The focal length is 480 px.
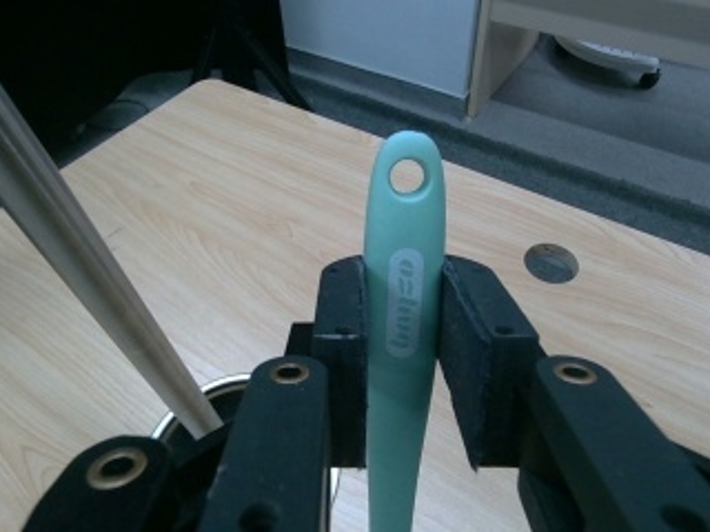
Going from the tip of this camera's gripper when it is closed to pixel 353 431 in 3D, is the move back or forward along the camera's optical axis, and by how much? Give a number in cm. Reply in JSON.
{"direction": "back", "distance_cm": 3.3}

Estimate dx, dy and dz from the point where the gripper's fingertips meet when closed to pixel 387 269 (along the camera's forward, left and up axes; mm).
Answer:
(-12, 3, 8)

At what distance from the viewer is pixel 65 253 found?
0.522 ft

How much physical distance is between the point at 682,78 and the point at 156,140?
1875 millimetres

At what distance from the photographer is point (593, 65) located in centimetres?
179.6

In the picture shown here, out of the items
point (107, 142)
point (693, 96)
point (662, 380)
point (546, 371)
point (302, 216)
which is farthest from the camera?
point (693, 96)

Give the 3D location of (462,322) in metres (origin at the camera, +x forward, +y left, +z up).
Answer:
(0.087, -0.020, -0.010)

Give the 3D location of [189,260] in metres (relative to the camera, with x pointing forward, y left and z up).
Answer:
(0.485, 0.166, 0.006)

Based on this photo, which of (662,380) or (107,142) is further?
(107,142)

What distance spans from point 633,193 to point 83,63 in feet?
5.821

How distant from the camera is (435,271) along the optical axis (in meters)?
0.102

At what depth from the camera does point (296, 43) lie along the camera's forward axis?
5.993ft

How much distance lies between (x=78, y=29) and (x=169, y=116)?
121.6 cm

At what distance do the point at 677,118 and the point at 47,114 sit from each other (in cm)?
206.4

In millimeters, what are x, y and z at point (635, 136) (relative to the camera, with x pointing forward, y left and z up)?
(1522, -897, 415)

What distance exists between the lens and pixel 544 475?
69 mm

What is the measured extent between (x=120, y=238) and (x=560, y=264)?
447 mm

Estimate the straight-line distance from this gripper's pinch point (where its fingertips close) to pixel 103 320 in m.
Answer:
0.133

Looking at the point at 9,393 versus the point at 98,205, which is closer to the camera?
the point at 9,393

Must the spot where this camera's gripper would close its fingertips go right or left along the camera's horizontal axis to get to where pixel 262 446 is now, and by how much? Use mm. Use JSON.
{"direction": "left", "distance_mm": 21}

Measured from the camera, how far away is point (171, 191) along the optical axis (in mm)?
552

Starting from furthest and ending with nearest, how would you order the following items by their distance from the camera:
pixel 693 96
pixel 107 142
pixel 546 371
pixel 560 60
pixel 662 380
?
pixel 560 60, pixel 693 96, pixel 107 142, pixel 662 380, pixel 546 371

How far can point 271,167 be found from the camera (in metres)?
0.570

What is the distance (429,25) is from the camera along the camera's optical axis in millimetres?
1466

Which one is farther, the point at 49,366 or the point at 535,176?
the point at 535,176

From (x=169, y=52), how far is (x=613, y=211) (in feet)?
5.451

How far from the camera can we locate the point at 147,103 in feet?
5.974
